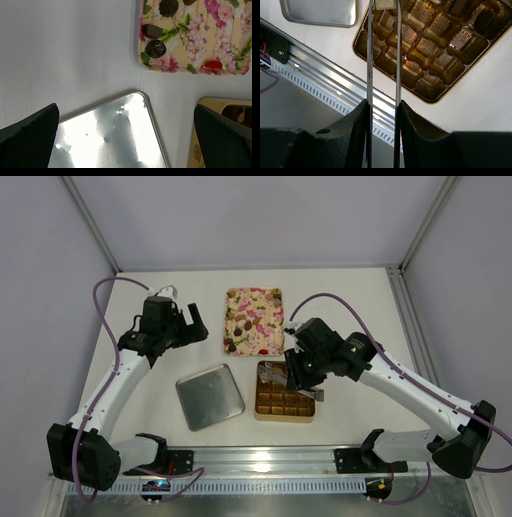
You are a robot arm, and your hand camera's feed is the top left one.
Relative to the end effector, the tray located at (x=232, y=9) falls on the right.
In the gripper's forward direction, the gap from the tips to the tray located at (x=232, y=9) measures 0.25 m.
